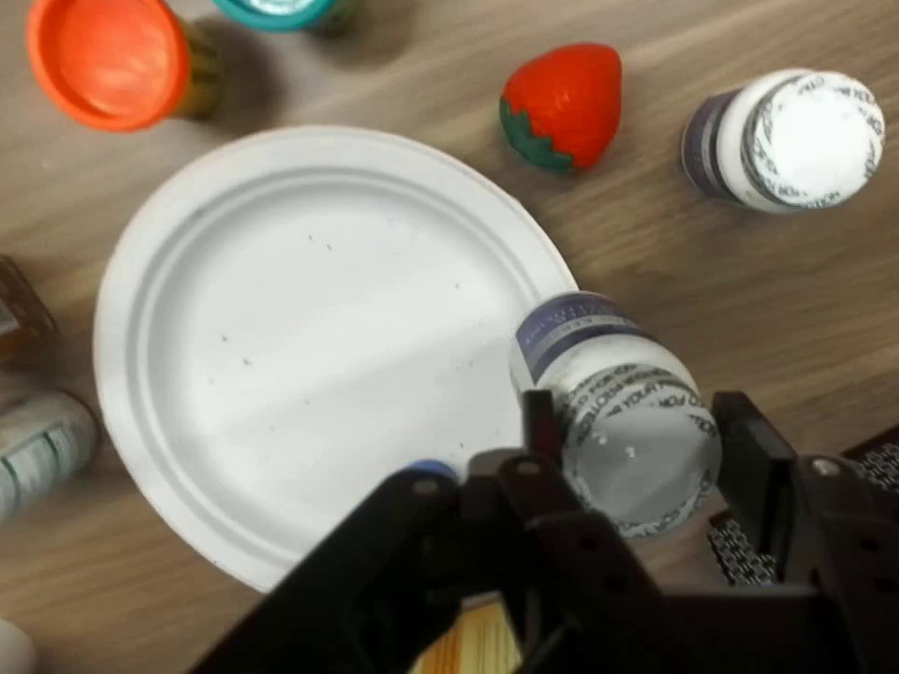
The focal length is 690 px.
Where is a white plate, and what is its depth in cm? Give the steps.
Location: (331, 272)
Edges: (115, 443), (521, 206)
Apparent size = sqrt((521 - 115)^2 + (443 - 206)^2) = 470 px
Actual size: about 21.0 cm
Distance from the camera = focal length * actual size / apparent size = 690 * 21.0 / 470 = 30.8 cm
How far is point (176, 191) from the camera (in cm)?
27.4
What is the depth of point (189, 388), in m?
0.32
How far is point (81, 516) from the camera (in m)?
0.34
